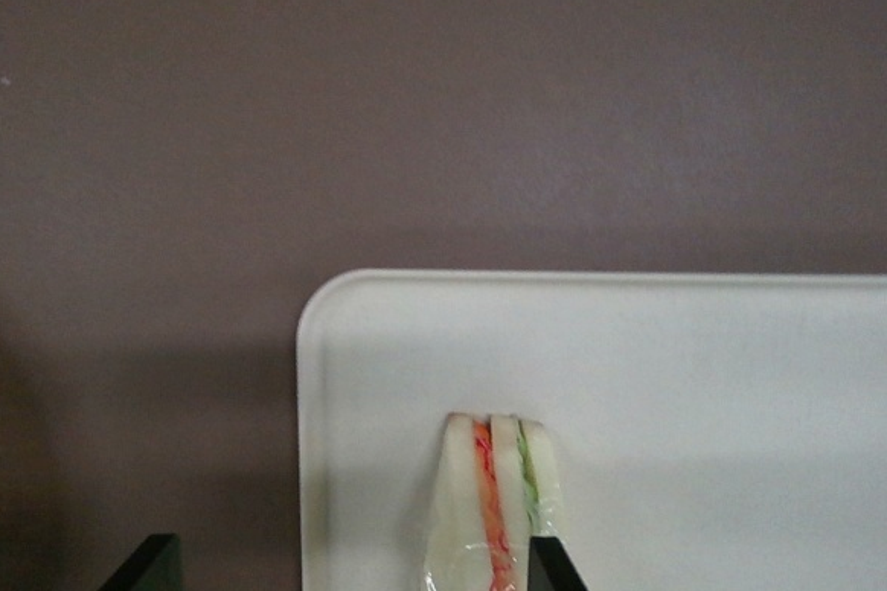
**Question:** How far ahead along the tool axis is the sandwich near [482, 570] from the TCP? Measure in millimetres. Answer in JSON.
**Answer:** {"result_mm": 69}

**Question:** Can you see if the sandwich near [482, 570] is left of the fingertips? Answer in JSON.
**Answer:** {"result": false}

